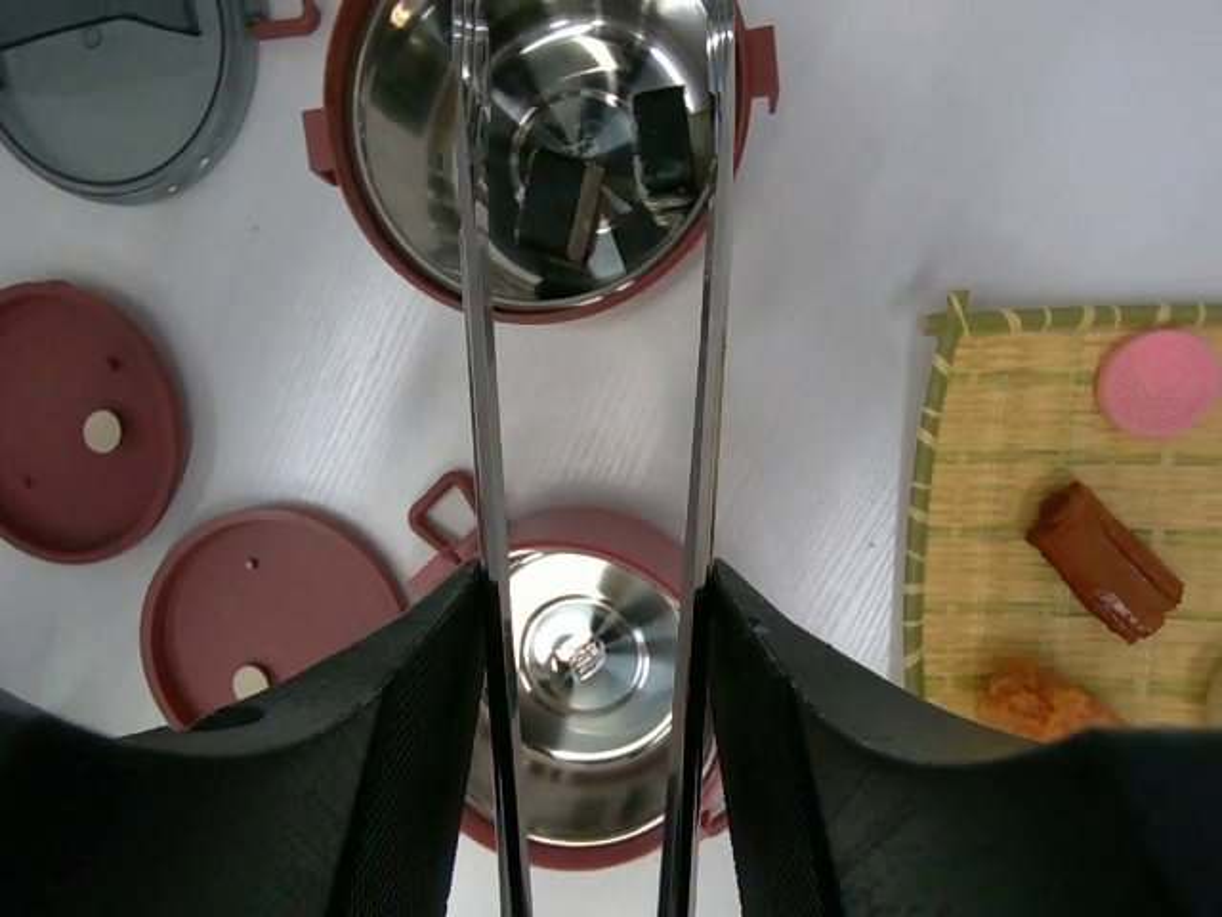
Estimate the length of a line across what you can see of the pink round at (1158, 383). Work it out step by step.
True size: about 4.3 cm
Edge pixels: (1158, 331), (1158, 436)
Size in pixels = 436 - 331 = 105 px
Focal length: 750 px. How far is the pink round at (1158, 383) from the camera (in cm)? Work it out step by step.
Depth = focal length * true size / size in pixels = 750 * 4.3 / 105 = 30.7 cm
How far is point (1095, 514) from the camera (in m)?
0.304
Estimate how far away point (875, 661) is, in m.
0.348
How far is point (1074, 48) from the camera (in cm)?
30.0
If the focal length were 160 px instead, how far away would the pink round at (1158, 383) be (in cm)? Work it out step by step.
Depth = focal length * true size / size in pixels = 160 * 4.3 / 105 = 6.6 cm
